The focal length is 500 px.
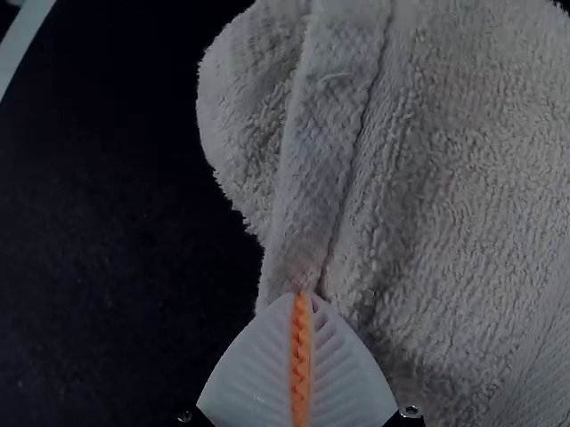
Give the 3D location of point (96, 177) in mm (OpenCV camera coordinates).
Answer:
(-103, -24, 241)

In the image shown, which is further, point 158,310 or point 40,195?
point 40,195

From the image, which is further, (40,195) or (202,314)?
(40,195)

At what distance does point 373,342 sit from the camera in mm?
140

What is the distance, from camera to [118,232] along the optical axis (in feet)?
0.722

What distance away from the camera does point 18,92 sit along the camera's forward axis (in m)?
0.344

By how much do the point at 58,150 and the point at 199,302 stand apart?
15.8 cm

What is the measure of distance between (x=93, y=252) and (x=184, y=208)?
0.205ft

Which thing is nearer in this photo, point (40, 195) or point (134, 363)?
point (134, 363)

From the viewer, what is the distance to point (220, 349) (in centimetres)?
17.5

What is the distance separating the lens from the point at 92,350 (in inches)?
8.29

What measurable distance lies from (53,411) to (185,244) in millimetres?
127

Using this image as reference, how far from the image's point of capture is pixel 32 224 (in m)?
0.267

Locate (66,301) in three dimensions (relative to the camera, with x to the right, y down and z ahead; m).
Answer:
(-0.118, 0.041, 0.230)

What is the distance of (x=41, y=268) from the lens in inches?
9.82

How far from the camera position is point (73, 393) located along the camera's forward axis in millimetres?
211

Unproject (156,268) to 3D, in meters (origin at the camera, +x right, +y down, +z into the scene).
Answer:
(-0.057, 0.019, 0.202)

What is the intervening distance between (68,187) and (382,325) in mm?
198

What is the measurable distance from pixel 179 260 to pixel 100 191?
0.073m

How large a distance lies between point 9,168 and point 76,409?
0.197m

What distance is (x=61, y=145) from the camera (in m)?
0.271
